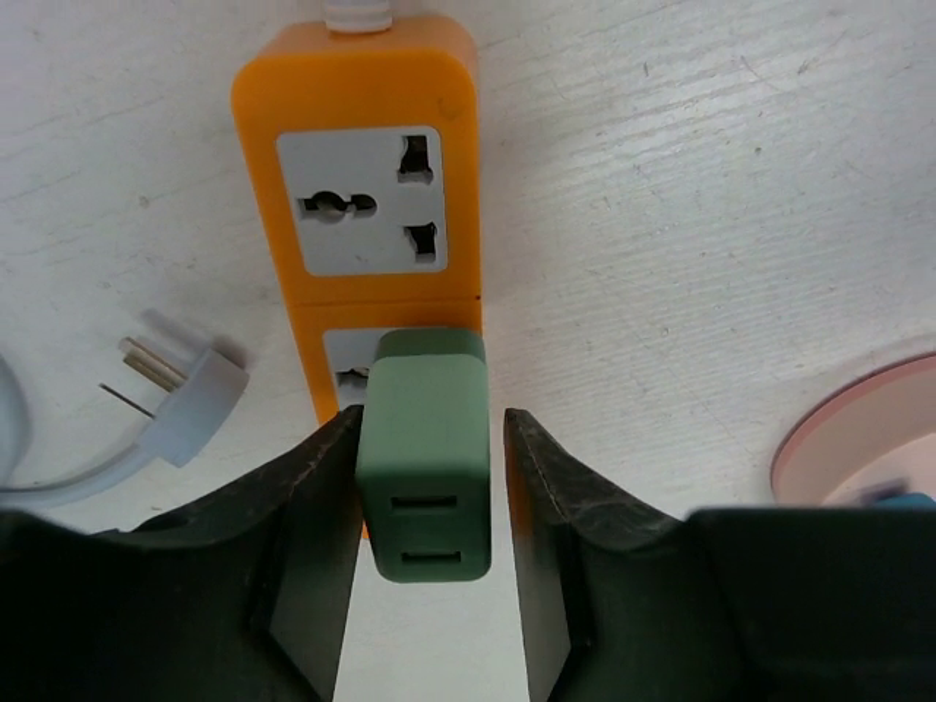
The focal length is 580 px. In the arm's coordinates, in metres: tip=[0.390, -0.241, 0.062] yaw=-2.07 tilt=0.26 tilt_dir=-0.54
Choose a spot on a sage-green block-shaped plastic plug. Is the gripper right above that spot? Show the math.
Sage-green block-shaped plastic plug: at (424, 452)
Spot straight below the gripper: (436, 420)
Gap right in the picture ≈ -0.002 m
Gap up in the picture ≈ 0.014 m (as if seen from straight overhead; perspective puts the point's pixel below the landing spot)
Picture right, in the arm's axes = (cos(yaw), sin(yaw)) = (cos(-2.07), sin(-2.07)) = (-0.479, -0.878)
Picture up, in the arm's axes = (-sin(yaw), cos(yaw)) = (0.878, -0.479)
Move = gap right · picture right + gap up · picture up = -0.002 · (-0.479, -0.878) + 0.014 · (0.878, -0.479) = (0.013, -0.005) m
Goal = tip + move = (0.390, -0.241) + (0.013, -0.005) = (0.403, -0.246) m
Distance to move = √(0.013² + (-0.005)²) = 0.014 m
Lined up (within 0.02 m)? 0.014 < 0.02, so yes
